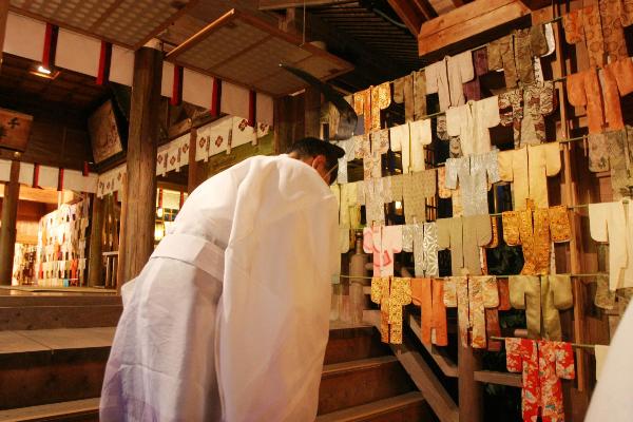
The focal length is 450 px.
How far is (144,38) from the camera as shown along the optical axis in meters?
5.92

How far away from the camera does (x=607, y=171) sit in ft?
13.7

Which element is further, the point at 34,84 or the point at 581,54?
the point at 34,84

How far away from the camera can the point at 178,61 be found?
6488 millimetres

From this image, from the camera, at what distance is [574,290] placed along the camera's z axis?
13.7 ft

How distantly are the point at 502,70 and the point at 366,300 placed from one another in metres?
3.30

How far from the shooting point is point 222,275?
1.69 m

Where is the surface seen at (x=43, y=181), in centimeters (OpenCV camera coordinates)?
(-760, -81, 1244)

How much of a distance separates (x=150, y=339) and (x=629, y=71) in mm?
4529

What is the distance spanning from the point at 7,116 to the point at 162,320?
9015mm

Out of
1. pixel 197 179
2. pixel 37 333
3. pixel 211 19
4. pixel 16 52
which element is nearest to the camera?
pixel 37 333

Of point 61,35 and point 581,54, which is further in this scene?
point 61,35

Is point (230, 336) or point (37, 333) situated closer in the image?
point (230, 336)

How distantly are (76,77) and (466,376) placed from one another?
1112 cm

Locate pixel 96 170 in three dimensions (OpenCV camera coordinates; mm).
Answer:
(-6690, -1235, 13570)

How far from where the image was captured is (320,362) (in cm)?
171

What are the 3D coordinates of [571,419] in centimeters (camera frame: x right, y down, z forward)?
(236, 193, 413)

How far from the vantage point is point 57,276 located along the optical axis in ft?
50.3

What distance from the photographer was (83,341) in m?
3.91

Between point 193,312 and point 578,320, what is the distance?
3.89m

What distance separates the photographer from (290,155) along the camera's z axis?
241 cm

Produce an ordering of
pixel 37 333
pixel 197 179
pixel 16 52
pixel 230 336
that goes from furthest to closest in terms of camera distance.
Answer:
pixel 197 179 > pixel 16 52 > pixel 37 333 > pixel 230 336

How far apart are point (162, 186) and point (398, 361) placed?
28.7 feet
